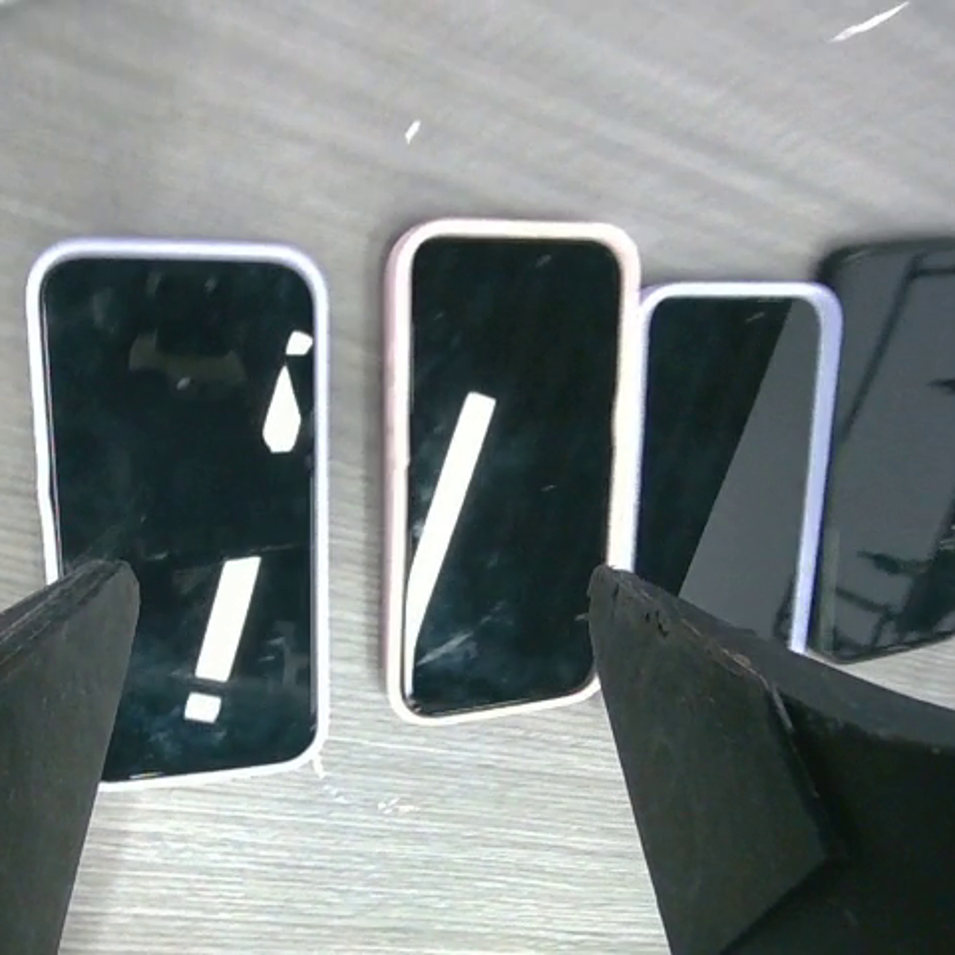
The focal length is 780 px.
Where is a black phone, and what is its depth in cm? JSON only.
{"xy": [924, 303], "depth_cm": 26.3}
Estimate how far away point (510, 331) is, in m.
0.223
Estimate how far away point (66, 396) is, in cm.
19.6
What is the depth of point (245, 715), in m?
0.225
